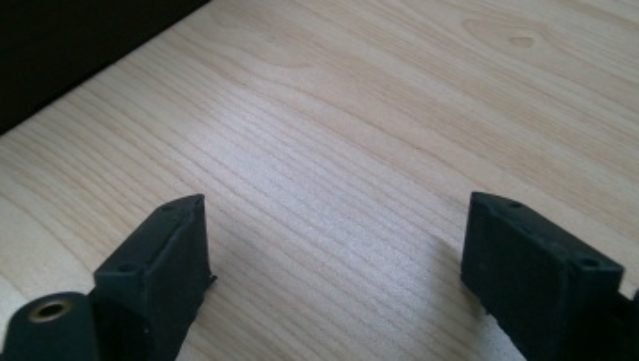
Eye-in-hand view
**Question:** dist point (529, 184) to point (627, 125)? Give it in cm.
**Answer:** 4.7

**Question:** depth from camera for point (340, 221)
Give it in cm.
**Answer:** 11.2

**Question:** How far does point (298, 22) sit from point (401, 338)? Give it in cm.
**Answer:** 12.5

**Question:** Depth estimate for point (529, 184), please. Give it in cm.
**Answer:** 12.2

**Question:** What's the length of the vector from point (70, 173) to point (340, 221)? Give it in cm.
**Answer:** 8.5

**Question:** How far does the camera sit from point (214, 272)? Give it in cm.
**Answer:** 10.2

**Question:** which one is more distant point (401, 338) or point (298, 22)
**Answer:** point (298, 22)

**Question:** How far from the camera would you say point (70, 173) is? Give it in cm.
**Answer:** 11.7

